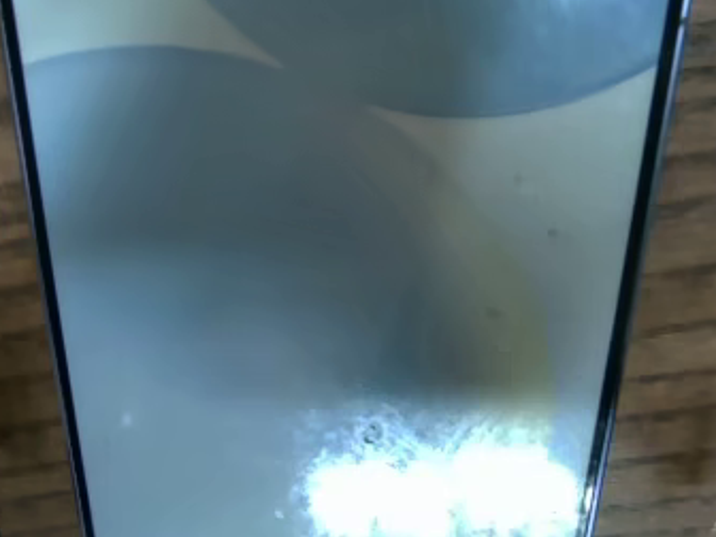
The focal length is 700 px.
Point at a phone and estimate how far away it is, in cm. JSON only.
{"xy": [346, 114], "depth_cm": 7.9}
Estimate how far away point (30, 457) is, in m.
0.11
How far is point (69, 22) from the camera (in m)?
0.08
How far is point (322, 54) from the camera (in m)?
0.08
